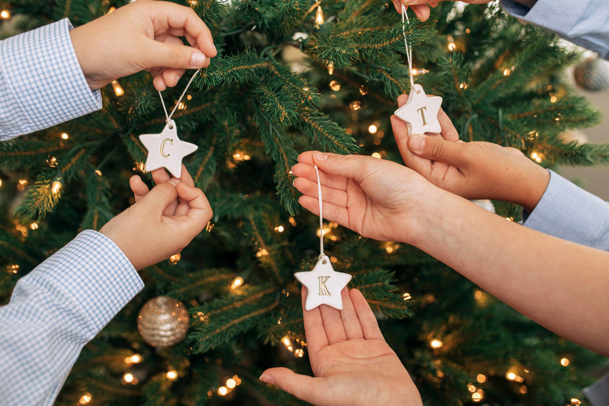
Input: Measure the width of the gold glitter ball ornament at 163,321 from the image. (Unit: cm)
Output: Something like 5.8 centimeters.
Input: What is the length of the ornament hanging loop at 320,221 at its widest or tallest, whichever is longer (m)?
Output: Approximately 0.097 meters.
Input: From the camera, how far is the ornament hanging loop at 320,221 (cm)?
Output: It's roughly 41.8 centimeters from the lens.
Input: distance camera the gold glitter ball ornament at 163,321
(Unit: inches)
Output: Estimated at 17.9 inches.
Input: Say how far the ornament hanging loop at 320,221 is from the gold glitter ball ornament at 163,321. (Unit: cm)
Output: Straight line: 20.3 centimeters.
